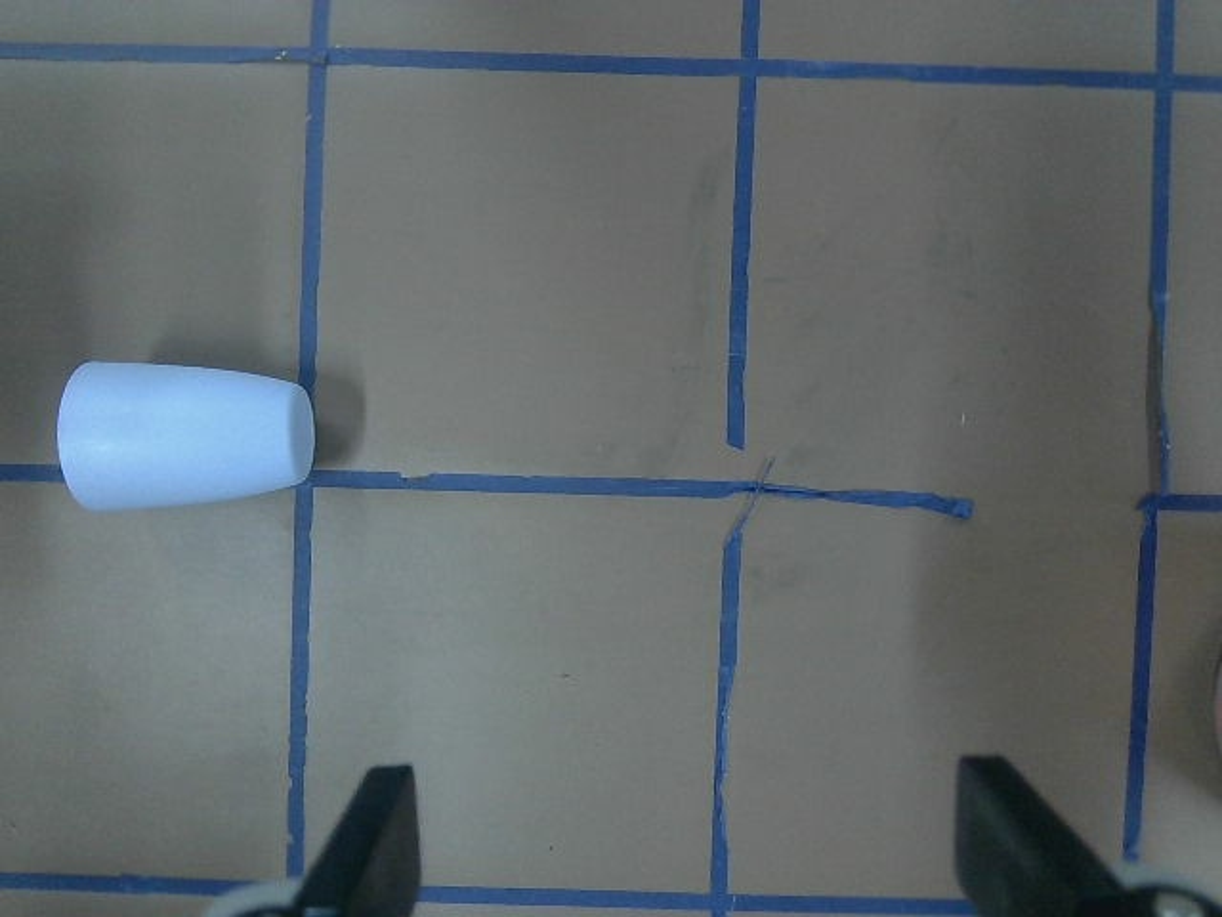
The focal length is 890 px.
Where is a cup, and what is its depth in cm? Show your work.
Position in the image: (155, 434)
Opposite edges: (186, 367), (186, 503)
Apparent size = 503 - 367 = 136 px
Actual size ~ 6.9 cm
Distance from the camera = focal length * actual size / apparent size = 890 * 6.9 / 136 = 45.2 cm
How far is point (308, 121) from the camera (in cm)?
49.9
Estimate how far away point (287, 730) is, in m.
0.506
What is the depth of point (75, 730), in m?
0.506
